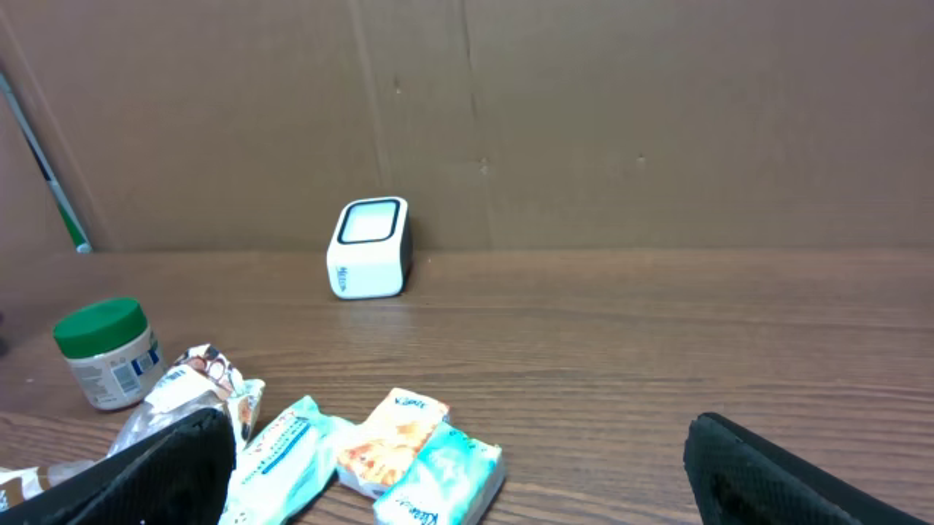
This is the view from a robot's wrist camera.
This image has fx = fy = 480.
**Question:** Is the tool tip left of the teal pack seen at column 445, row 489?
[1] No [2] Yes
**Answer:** [1] No

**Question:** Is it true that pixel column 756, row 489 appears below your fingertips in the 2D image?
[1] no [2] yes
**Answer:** [2] yes

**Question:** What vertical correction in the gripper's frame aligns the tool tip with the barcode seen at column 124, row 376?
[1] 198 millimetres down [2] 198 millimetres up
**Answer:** [1] 198 millimetres down

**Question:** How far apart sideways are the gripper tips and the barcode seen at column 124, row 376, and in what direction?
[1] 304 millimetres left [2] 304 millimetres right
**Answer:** [1] 304 millimetres left

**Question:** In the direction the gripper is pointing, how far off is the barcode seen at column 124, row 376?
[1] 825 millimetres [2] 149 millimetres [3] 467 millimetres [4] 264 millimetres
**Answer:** [4] 264 millimetres

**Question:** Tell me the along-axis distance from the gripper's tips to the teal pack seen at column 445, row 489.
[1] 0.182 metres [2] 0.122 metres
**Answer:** [2] 0.122 metres

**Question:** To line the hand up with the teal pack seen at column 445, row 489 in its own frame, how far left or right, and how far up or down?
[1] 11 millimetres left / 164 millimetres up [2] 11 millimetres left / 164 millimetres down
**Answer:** [2] 11 millimetres left / 164 millimetres down

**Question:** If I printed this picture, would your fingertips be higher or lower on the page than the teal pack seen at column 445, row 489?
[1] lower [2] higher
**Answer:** [2] higher

